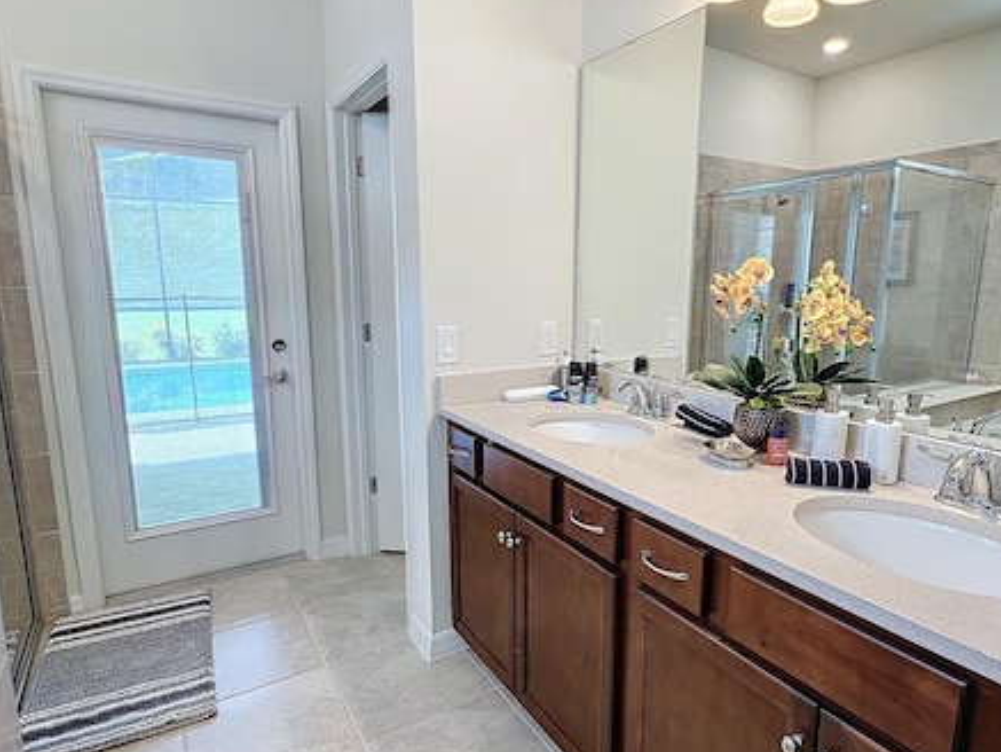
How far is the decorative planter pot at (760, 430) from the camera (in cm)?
152.6
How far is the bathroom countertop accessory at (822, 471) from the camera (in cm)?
131.1
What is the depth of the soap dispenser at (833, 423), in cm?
144.3
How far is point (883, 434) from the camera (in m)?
1.339
